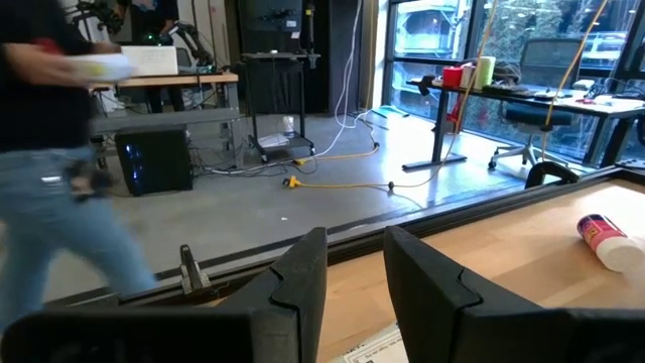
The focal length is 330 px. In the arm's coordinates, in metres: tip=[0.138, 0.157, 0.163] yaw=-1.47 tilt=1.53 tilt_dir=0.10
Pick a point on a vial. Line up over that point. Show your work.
Vial: pixel (605, 240)
Spot straight below the gripper: below the picture
Error right in the picture ≈ 0.341 m
Error up in the picture ≈ 0.248 m
Picture right, in the arm's axes = (cos(yaw), sin(yaw)) = (cos(-1.47), sin(-1.47)) = (0.101, -0.995)
Picture up, in the arm's axes = (-sin(yaw), cos(yaw)) = (0.995, 0.101)
Move = error right · picture right + error up · picture up = 0.341 · (0.101, -0.995) + 0.248 · (0.995, 0.101) = (0.281, -0.314) m
New position = tip + move = (0.138, 0.157) + (0.281, -0.314) = (0.419, -0.157) m
Length of the move = √(0.281² + (-0.314)²) = 0.421 m
Lined up already (within 0.02 m)? 0.421 ≥ 0.02, so no
